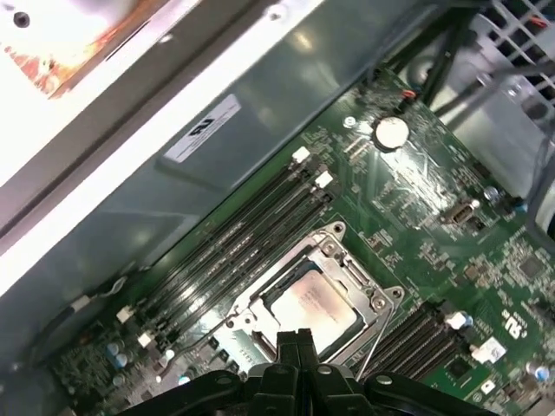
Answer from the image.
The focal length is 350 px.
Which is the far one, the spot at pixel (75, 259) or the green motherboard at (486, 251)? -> the green motherboard at (486, 251)
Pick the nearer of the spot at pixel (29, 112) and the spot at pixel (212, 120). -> the spot at pixel (212, 120)
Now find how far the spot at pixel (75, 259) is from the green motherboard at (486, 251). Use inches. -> approx. 9.0 inches
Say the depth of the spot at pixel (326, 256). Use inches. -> approx. 8.5 inches
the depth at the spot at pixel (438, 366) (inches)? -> approx. 8.3 inches
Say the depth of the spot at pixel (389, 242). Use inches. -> approx. 8.7 inches
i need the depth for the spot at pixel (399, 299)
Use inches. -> approx. 8.6 inches
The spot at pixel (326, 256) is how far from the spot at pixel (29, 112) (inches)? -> approx. 9.7 inches
